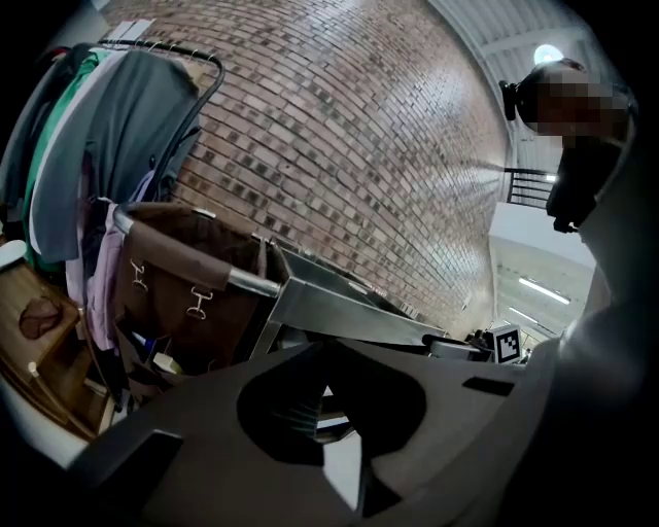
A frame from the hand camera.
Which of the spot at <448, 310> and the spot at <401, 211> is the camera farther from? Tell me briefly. It's the spot at <448, 310>.
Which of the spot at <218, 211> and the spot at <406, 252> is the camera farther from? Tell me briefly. It's the spot at <406, 252>.
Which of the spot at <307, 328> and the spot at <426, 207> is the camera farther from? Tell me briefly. It's the spot at <426, 207>.
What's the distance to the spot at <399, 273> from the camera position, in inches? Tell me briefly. The camera is 42.0 inches from the spot at <399, 273>.
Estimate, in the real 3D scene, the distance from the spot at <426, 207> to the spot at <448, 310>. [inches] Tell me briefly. 64.6 inches
